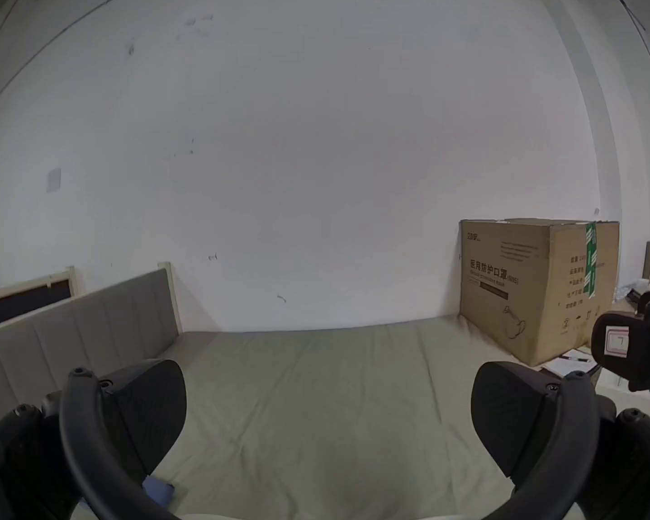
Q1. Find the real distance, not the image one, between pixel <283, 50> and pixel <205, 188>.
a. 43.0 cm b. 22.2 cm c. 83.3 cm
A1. c

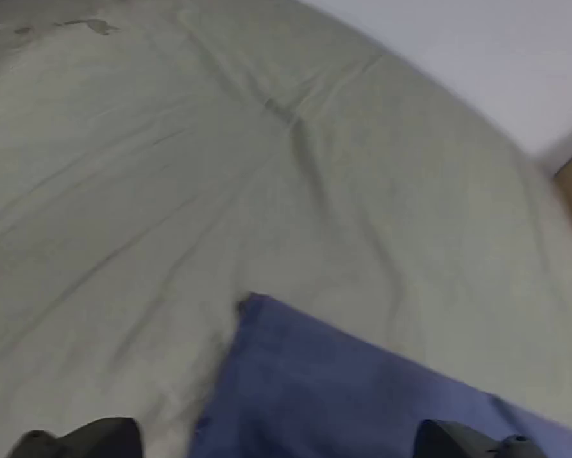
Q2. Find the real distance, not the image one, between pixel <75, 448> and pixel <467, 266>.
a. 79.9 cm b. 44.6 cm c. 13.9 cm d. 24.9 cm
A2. b

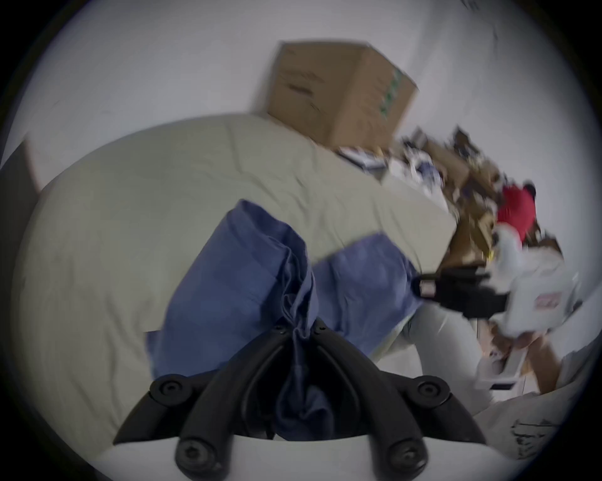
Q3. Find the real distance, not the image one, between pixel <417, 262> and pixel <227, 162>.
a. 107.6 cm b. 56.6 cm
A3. b

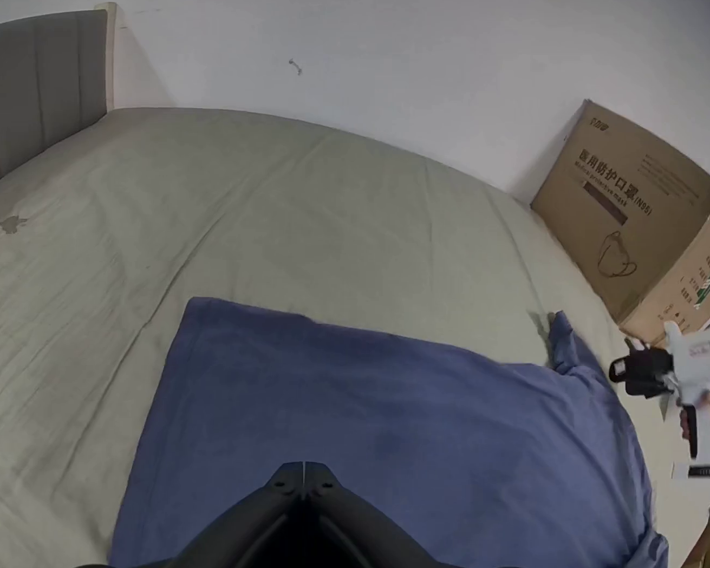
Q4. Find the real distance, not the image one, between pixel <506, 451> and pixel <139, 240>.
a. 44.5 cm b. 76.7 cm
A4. a

